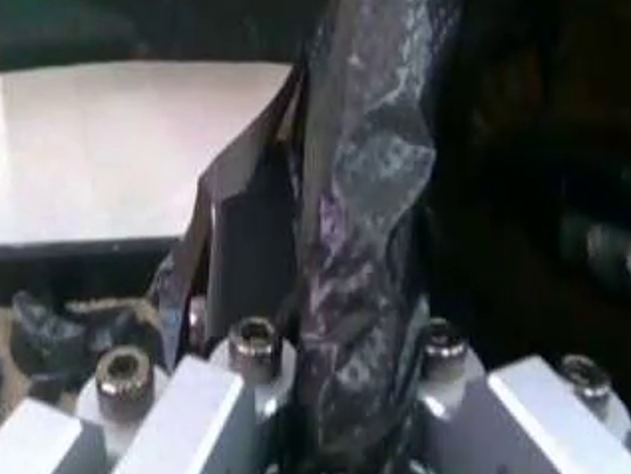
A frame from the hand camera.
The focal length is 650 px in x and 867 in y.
the bag at (387,100) distance from viewpoint: 8.8 cm
farther of the surface at (546,429) and the surface at (68,383): The surface at (68,383)
depth separation the surface at (415,405) to the surface at (26,293): 41.7 cm
depth of the surface at (383,114): 8.7 cm
Euclidean distance the bag at (387,100) to the surface at (68,383): 46.5 cm
the surface at (307,407) range from camera: 8.8 cm
true distance the surface at (472,435) to the surface at (546,429): 1.2 cm
the surface at (472,435) camera depth: 8.5 cm
